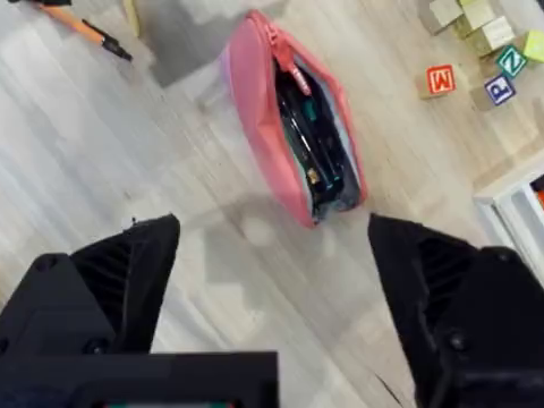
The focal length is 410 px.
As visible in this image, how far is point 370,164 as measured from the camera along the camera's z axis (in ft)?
1.601

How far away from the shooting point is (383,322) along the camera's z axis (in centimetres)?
50.1

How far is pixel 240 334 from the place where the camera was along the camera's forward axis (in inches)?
19.21

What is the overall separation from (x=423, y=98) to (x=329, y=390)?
14.36 inches

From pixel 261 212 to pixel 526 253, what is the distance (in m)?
0.321

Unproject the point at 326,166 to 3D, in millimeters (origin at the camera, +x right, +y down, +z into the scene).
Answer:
(59, -41, 449)

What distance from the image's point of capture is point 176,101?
46.6cm

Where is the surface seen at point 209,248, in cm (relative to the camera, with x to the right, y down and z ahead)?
(-7.3, 5.2, 47.9)

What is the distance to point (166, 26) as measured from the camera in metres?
0.460

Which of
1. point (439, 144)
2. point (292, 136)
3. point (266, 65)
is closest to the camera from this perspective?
point (266, 65)

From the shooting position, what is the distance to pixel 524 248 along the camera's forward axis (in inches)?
19.54

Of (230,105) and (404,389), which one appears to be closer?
(230,105)

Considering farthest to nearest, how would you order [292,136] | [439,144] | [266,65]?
[439,144], [292,136], [266,65]

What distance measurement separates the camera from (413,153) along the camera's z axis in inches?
19.36

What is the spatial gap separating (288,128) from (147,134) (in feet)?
0.519

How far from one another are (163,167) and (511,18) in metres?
0.448

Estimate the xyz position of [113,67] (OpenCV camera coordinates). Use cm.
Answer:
(-17.6, -15.2, 45.8)

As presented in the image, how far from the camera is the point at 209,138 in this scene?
47.1cm

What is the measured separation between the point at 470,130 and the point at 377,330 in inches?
10.42

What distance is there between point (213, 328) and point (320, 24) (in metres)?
0.373

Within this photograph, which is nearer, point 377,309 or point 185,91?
point 185,91

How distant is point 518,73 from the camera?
496 millimetres

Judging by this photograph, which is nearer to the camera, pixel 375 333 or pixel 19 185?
pixel 19 185
